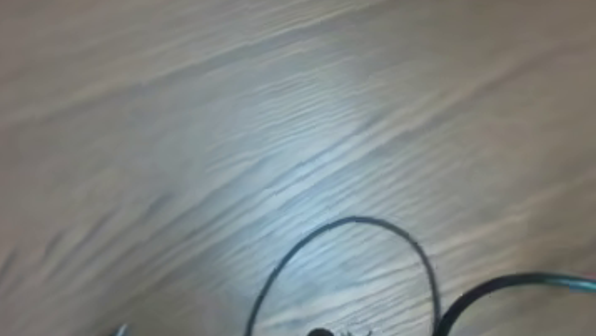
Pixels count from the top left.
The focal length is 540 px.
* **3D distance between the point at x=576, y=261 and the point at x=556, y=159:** 9.3 centimeters
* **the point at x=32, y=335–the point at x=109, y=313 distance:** 5.2 centimeters
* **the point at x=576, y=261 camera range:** 45.7 centimeters
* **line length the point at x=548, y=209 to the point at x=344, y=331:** 21.1 centimeters
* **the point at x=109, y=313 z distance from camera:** 41.2 centimeters
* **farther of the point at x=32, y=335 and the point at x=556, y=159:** the point at x=556, y=159
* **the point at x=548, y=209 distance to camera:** 46.4 centimeters
